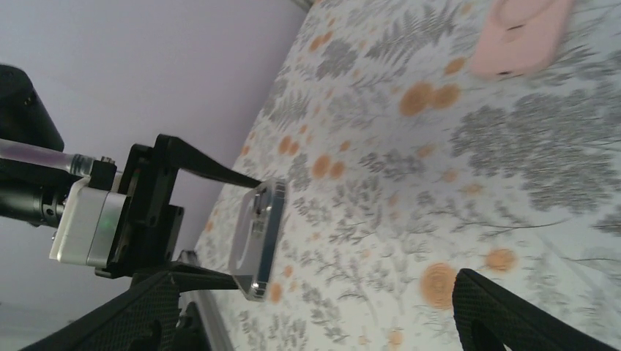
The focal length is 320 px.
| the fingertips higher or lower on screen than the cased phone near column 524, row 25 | Lower. |
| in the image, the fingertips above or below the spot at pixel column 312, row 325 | Above. |
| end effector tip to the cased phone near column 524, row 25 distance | 331 millimeters. |
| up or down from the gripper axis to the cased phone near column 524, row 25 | Up. |
